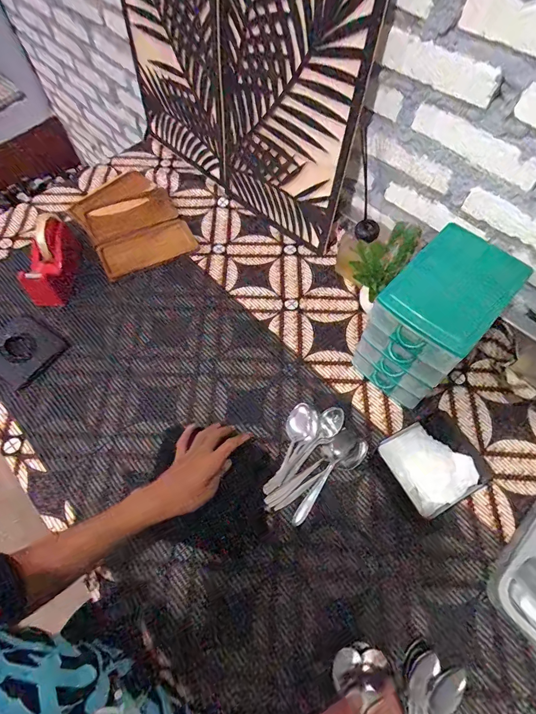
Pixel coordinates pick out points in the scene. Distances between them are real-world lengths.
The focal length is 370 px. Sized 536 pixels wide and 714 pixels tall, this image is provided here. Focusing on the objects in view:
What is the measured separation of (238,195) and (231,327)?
15.08 inches

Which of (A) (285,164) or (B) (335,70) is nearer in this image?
(B) (335,70)

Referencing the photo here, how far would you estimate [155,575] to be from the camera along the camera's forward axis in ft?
1.74

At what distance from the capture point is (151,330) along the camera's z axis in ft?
2.35

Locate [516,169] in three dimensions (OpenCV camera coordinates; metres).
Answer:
(0.329, -0.248, 0.492)

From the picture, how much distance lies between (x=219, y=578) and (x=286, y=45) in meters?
0.82

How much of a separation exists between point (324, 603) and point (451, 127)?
690mm

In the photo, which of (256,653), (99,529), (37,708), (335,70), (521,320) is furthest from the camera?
(521,320)

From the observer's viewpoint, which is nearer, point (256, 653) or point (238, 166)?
point (256, 653)

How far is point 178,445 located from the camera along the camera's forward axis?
1.834 feet

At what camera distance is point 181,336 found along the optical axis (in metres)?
0.70

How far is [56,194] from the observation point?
88.3 centimetres

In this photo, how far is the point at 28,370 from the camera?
68.8 centimetres

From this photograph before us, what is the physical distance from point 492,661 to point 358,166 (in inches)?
29.89

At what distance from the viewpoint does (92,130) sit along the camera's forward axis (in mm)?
1559

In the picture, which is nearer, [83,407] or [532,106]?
[532,106]

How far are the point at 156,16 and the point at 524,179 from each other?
76.7 centimetres

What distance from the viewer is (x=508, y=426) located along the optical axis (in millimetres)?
634

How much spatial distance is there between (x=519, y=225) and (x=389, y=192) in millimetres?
227

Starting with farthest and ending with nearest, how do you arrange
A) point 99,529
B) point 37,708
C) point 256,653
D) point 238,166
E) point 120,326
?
point 238,166 → point 120,326 → point 256,653 → point 99,529 → point 37,708

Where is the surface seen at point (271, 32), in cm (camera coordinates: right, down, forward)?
(0.6, -51.4, 58.9)

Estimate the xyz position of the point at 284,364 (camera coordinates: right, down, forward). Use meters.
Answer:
(0.030, 0.013, 0.686)

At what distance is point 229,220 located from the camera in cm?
87.5
